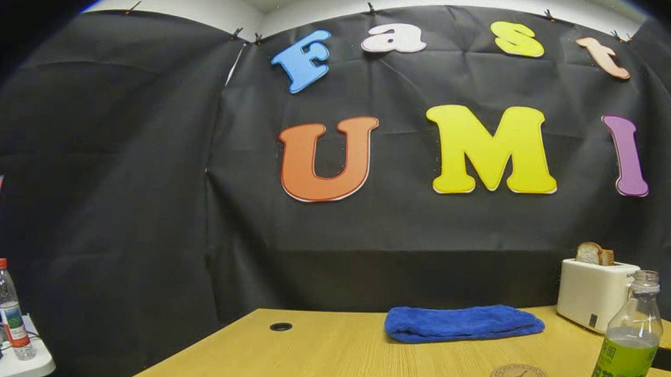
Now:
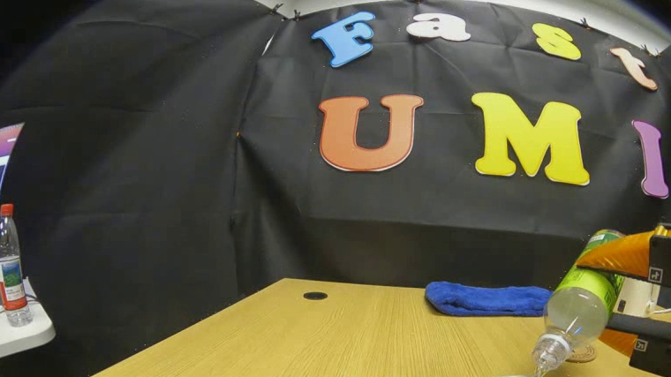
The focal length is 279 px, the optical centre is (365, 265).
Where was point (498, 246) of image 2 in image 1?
[461, 266]
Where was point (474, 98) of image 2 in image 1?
[429, 113]
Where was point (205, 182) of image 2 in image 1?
[178, 220]
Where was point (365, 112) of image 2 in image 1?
[323, 139]
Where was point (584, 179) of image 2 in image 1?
[550, 187]
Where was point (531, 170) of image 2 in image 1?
[491, 184]
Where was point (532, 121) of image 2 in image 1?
[491, 131]
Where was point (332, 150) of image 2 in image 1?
[293, 181]
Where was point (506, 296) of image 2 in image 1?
[467, 318]
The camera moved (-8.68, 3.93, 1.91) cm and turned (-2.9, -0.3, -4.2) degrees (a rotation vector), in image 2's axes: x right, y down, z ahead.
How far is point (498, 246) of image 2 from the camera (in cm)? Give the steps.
Match in image 1: (461, 266)
Lens distortion: too large to triangulate
Estimated depth ≈ 61.3 cm
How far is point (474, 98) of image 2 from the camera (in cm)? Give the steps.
Match in image 1: (429, 113)
Lens distortion: too large to triangulate
Estimated depth ≈ 58.7 cm
